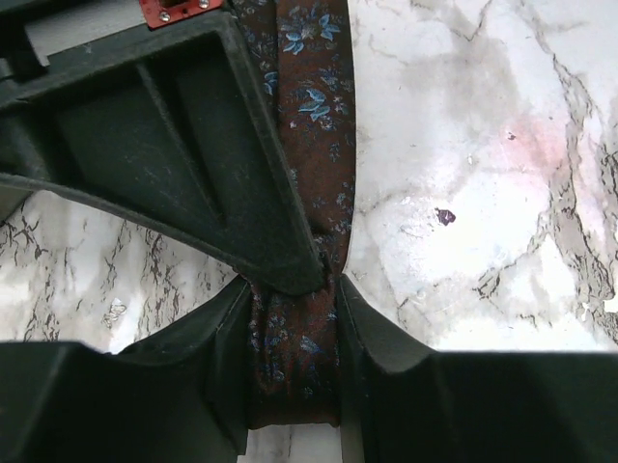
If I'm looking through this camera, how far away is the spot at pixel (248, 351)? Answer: I'd say 12.0 cm.
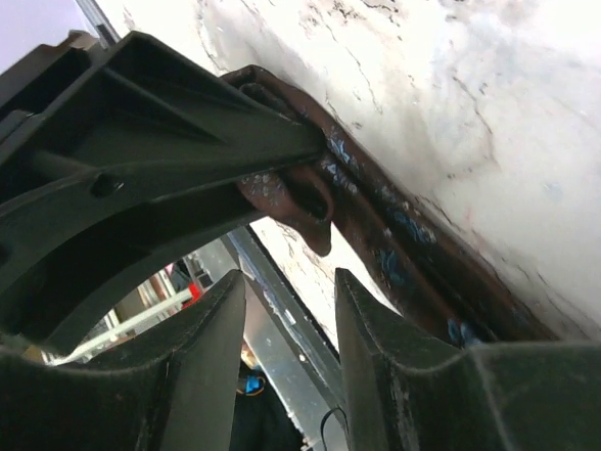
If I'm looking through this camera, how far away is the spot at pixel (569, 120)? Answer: I'd say 7.6 cm.
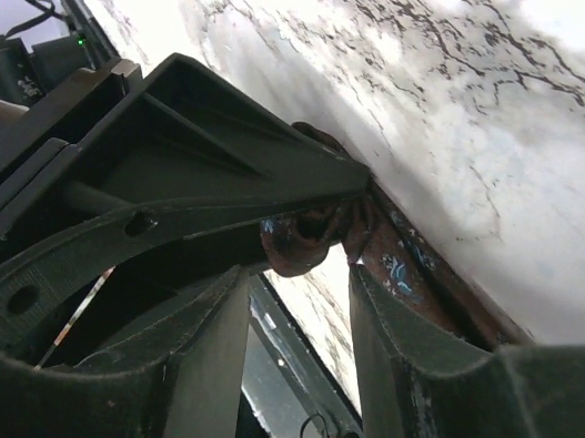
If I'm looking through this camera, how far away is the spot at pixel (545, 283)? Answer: I'd say 11.4 cm.
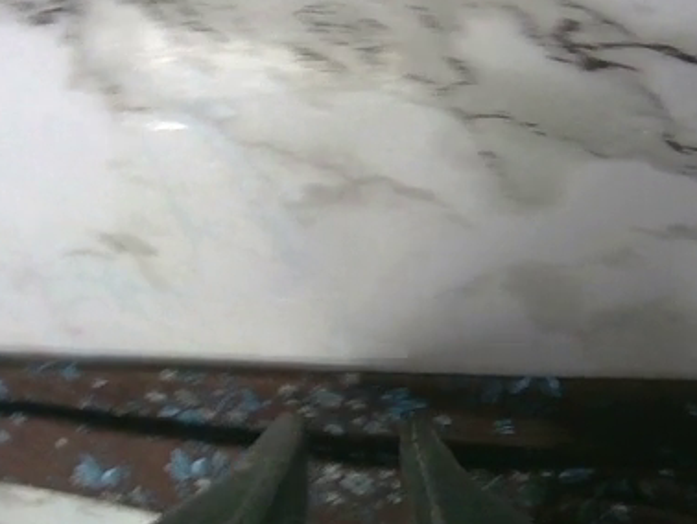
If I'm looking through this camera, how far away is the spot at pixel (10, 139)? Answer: I'd say 15.5 cm.
